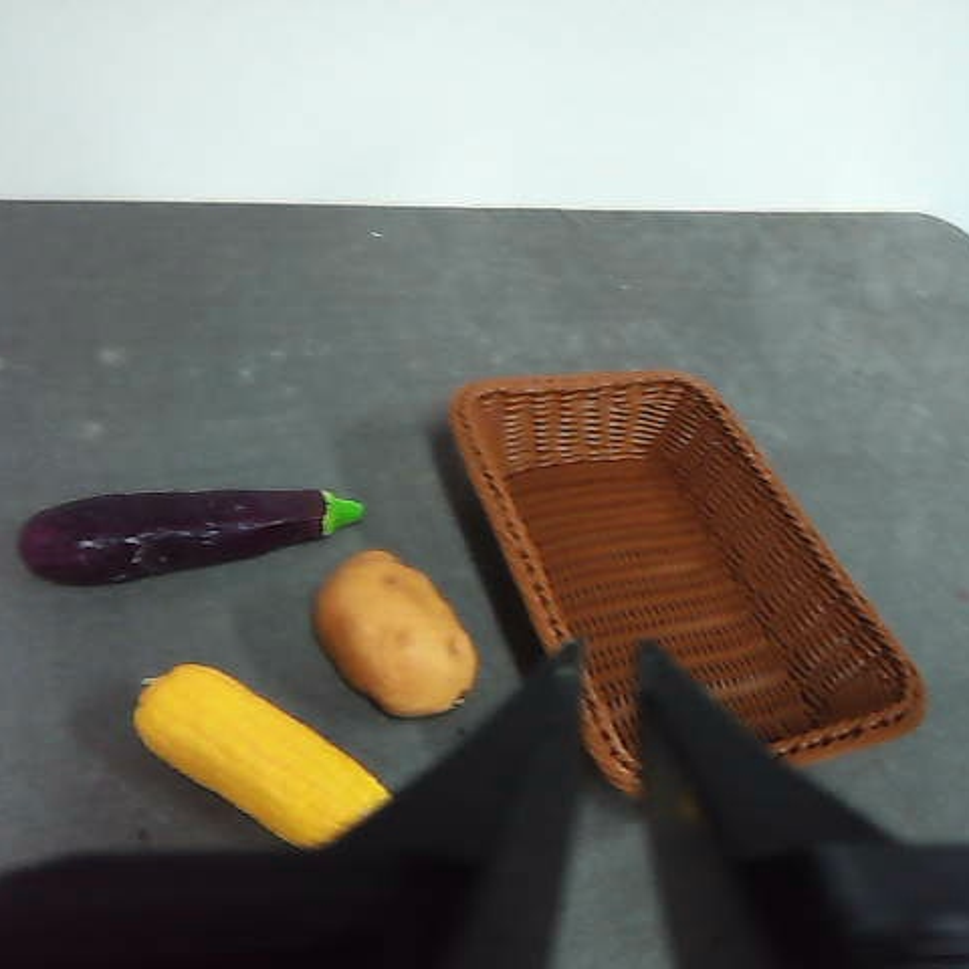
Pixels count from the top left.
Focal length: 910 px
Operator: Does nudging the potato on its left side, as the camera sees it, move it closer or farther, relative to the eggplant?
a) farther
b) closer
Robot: a) farther
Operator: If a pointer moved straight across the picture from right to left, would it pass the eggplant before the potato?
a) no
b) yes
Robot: a) no
